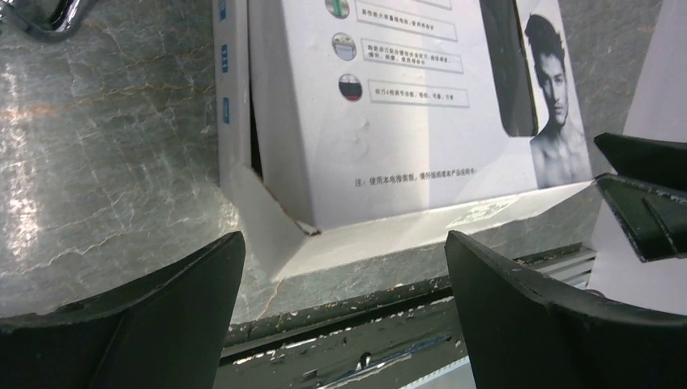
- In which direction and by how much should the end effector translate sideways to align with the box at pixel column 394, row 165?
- right 25 mm
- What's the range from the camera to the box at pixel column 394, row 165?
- 176 mm
